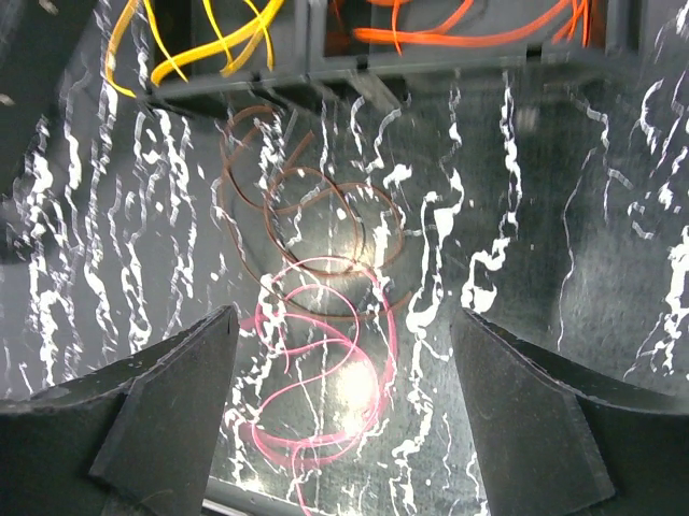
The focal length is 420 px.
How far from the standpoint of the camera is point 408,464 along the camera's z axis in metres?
0.33

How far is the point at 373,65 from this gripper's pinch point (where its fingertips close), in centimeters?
15.4

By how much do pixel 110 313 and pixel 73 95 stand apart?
0.23 meters

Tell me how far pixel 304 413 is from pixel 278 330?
74 millimetres

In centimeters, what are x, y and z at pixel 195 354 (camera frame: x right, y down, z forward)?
(-3.9, 2.3, 10.7)

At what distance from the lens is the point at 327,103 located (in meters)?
0.33

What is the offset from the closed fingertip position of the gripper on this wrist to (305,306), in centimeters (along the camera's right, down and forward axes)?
(-3.4, 1.7, 20.1)

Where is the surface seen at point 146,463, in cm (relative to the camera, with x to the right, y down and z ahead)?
(-4.0, 4.0, 8.2)

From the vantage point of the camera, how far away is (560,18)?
0.863 ft

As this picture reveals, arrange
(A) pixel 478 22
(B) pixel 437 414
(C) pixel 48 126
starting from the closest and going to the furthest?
(A) pixel 478 22 < (B) pixel 437 414 < (C) pixel 48 126

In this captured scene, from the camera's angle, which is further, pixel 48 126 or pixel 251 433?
pixel 48 126

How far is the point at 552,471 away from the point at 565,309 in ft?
0.74

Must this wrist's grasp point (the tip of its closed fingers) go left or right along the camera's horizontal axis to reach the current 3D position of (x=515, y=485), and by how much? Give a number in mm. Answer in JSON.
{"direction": "right", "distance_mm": 39}

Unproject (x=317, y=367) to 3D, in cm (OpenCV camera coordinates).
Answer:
(-2.6, 8.7, 35.0)

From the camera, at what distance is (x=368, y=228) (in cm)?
32.4

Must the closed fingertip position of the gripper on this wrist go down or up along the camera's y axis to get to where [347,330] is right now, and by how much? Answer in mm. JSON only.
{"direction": "down", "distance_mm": 35}

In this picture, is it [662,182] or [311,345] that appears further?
[311,345]

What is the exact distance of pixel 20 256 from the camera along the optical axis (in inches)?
19.08

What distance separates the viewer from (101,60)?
0.41m

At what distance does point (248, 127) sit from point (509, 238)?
23.0cm

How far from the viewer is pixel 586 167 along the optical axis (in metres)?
0.27

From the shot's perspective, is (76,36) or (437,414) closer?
(437,414)

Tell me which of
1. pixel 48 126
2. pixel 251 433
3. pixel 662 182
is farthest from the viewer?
pixel 48 126

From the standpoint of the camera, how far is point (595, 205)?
267 mm

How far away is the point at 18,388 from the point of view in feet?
1.66

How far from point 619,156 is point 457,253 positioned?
11.7 centimetres

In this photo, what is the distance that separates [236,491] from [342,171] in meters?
0.31
